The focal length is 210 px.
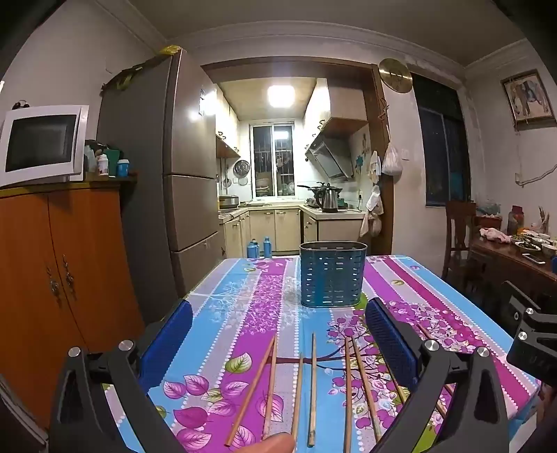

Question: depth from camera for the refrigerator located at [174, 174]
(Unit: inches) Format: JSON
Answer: {"value_in": 33.6}

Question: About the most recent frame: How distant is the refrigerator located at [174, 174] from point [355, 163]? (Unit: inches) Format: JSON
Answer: {"value_in": 77.8}

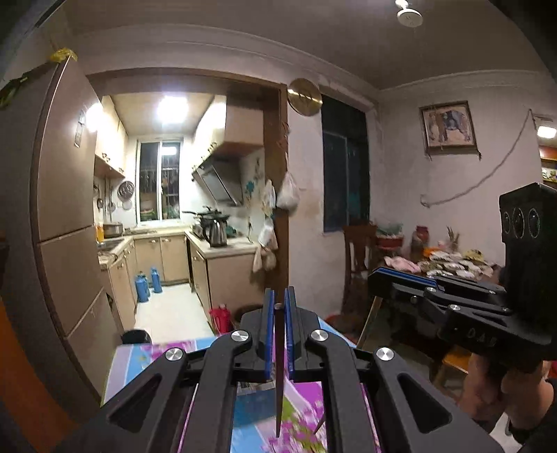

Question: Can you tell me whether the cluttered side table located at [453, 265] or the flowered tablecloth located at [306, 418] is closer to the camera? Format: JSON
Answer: {"value": "flowered tablecloth"}

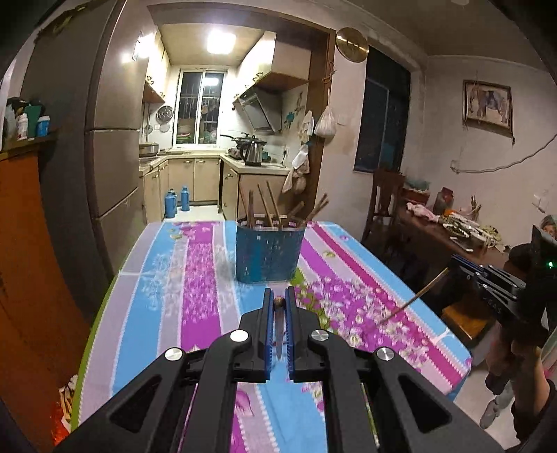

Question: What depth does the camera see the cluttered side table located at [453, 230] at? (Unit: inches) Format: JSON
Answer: {"value_in": 37.7}

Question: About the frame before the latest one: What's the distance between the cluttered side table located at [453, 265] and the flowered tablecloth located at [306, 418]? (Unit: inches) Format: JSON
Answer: {"value_in": 52.6}

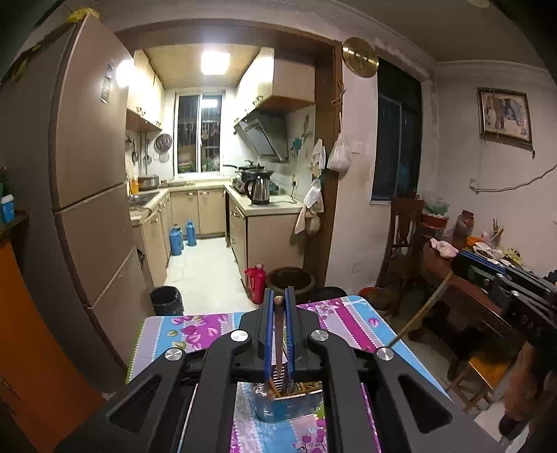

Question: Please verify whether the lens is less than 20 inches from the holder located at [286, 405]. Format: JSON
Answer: {"value": true}

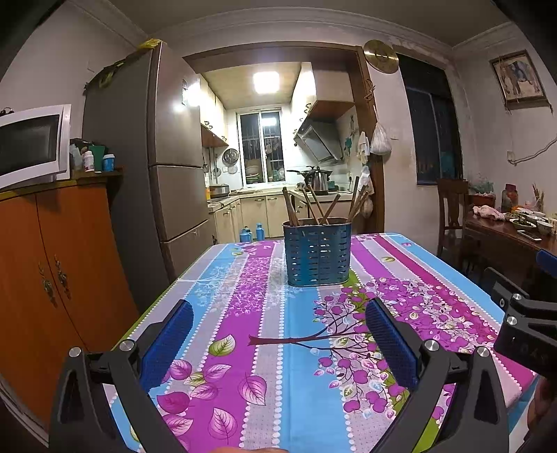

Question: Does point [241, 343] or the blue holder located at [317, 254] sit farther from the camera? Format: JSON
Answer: {"value": "blue holder located at [317, 254]"}

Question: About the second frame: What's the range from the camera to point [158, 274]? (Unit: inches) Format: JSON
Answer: {"value_in": 107.3}

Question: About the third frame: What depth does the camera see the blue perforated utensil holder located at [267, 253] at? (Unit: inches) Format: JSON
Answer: {"value_in": 18.1}

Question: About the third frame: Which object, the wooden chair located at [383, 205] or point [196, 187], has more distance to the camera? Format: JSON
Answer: {"value": "point [196, 187]"}

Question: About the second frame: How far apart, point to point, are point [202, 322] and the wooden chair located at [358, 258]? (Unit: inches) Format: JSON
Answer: {"value_in": 67.8}

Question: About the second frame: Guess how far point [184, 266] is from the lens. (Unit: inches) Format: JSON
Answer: {"value_in": 113.4}

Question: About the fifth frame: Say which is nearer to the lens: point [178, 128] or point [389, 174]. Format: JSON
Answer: {"value": "point [178, 128]"}

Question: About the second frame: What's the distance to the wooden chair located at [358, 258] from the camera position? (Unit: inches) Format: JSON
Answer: {"value_in": 80.0}

